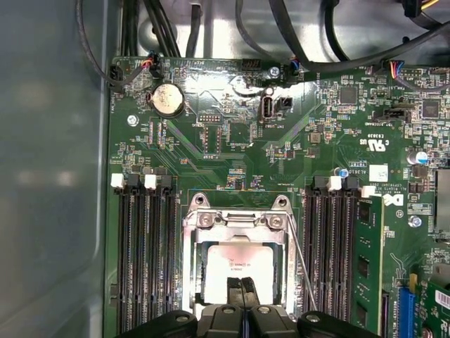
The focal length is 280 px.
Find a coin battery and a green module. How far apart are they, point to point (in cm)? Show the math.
Coin battery: at (166, 99), depth ≈ 18.2 cm
Green module: at (365, 267), depth ≈ 17.0 cm
Offset in the image plane ≈ 16.4 cm
Depth offset = 18.2 - 17.0 = 1.2 cm
Distance = sqrt(offset in the image plane^2 + depth offset^2) = sqrt(16.4^2 + 1.2^2) = 16.4 cm
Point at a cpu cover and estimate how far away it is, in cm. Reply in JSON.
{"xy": [236, 220], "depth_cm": 18.2}
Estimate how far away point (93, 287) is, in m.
0.18
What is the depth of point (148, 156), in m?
0.19
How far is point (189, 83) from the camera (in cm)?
18.8
